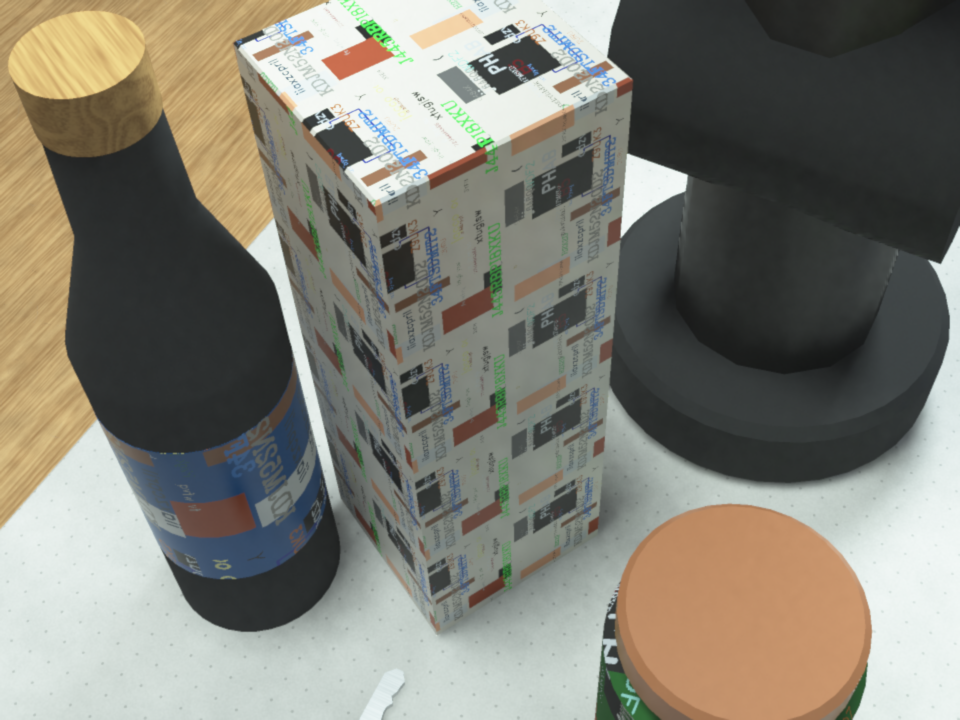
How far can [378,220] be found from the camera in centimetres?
27.5

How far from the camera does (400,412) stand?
33.7 cm

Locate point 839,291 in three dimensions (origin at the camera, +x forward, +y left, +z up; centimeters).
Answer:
(42.8, -12.2, 2.3)

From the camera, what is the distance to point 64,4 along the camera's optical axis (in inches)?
68.93

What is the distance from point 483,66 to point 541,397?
4.31 inches

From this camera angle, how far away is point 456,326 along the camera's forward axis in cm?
32.0

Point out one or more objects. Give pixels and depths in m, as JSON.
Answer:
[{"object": "box", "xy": [450, 272], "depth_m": 0.303}]

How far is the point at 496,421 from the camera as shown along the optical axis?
14.34 inches

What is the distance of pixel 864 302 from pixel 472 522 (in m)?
0.160

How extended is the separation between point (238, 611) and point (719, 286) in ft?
0.658

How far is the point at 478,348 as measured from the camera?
333 mm

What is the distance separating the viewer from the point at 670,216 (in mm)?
512

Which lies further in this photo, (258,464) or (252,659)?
(252,659)

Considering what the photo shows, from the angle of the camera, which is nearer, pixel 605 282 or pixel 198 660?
pixel 605 282

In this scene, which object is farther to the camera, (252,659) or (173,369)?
(252,659)

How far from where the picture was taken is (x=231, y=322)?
334 millimetres

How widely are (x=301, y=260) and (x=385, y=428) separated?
0.174ft

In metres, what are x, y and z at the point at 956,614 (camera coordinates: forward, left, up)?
(0.440, -0.166, -0.089)
